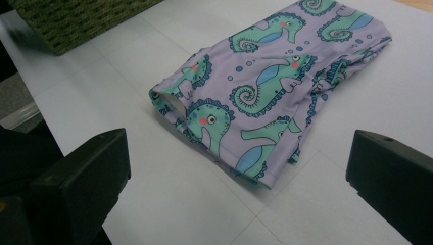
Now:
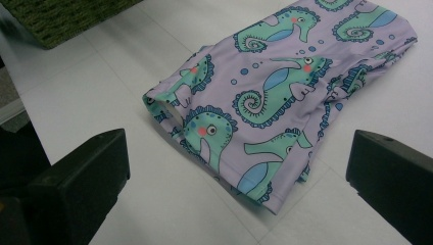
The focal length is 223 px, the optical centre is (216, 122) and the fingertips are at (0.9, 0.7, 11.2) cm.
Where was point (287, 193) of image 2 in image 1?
[280, 170]
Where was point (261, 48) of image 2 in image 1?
[254, 49]
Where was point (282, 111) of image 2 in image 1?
[274, 102]
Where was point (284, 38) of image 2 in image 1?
[273, 40]
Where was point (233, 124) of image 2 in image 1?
[230, 114]
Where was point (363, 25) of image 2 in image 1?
[343, 27]
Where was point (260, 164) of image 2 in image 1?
[256, 148]
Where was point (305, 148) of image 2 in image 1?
[295, 133]
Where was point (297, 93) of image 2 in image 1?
[287, 86]
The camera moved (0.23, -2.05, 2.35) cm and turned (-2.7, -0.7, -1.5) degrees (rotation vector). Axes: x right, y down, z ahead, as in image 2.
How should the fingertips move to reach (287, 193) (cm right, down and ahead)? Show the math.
Same point in image 1: (280, 170)
Lens distortion: small
Corrected for the turn = (280, 170) rotated by (2.7, 0.7, 1.5) degrees = (281, 161)
Disparity in y = 161 - 193 = -32 px
Pixels from centre = 161 - 122 = 39 px
Depth = (focal length * move down - pixels from centre * move ahead) / disparity = (223 * (-2.05) - 39 * 2.35) / (-32) = (-457.15 - 91.65) / (-32) = -548.8 / (-32) = 17.1 cm
Right of the camera = (x - centre x) * depth / focal length = (287 - 216) * 17.1 / 223 = 5.4 cm
Down from the camera = (y - centre y) * depth / focal length = (193 - 122) * 17.1 / 223 = 5.4 cm
From the fingertips = (right, down, depth) - fingertips = (5.4, 5.4, 17.1) - (0.9, 0.7, 11.2) = (4.5, 4.7, 5.9) cm
If I closed now, would that point be between the fingertips? no
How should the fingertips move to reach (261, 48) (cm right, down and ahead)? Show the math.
Same point in image 1: (254, 49)
Lens distortion: small
Corrected for the turn = (254, 49) rotated by (2.7, 0.7, 1.5) degrees = (260, 38)
Disparity in y = 38 - 48 = -10 px
Pixels from centre = 38 - 122 = -84 px
Depth = (focal length * move down - pixels from centre * move ahead) / disparity = (223 * (-2.05) - (-84) * 2.35) / (-10) = (-457.15 - (-197.4)) / (-10) = -259.75 / (-10) = 26.0 cm
Right of the camera ~ 5.4 cm
Down from the camera ~ -8.6 cm
From the fingertips = (right, down, depth) - fingertips = (5.4, -8.6, 26.0) - (0.9, 0.7, 11.2) = (4.5, -9.3, 14.8) cm
If I closed now, would that point be between the fingertips? no
